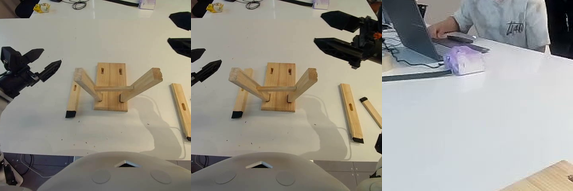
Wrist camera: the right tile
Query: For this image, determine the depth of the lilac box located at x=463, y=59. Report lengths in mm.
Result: Roughly 810 millimeters
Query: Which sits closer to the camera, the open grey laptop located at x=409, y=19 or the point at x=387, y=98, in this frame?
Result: The point at x=387, y=98
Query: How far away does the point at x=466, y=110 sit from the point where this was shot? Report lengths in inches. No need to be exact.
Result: Roughly 23 inches
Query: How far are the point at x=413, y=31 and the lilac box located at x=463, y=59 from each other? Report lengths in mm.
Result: Roughly 279 millimeters
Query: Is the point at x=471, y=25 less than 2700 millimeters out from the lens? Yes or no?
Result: Yes
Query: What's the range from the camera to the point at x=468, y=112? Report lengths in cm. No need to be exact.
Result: Roughly 57 centimeters
